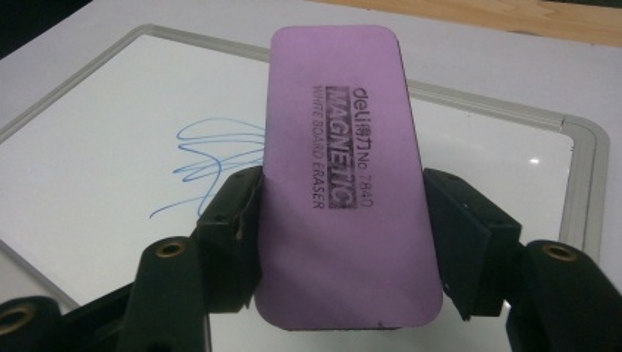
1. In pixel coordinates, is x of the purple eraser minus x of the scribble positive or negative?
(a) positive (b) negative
a
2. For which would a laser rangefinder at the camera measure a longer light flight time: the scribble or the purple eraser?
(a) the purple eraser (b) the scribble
b
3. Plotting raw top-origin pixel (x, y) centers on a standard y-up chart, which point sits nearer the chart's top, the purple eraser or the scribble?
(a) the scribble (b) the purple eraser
b
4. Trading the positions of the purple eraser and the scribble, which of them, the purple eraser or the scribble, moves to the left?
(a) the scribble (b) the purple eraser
b
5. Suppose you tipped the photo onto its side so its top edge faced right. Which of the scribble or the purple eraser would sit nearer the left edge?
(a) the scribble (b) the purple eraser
b
